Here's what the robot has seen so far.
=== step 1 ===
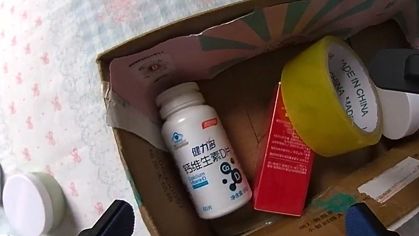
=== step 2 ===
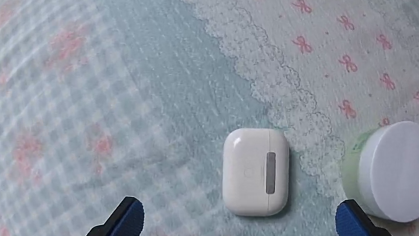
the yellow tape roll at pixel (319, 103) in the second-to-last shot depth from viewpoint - 6.7 inches
